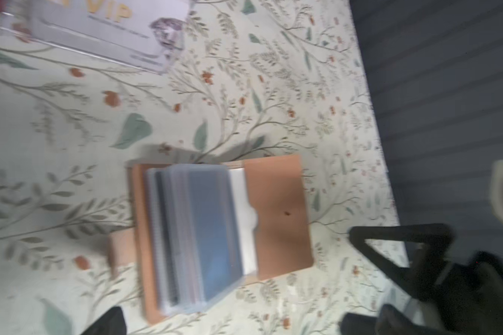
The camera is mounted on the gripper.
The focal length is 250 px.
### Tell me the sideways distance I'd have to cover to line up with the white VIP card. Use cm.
left 9.0 cm

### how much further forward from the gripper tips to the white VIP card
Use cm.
12.5 cm

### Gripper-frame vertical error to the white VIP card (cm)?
up 10.2 cm

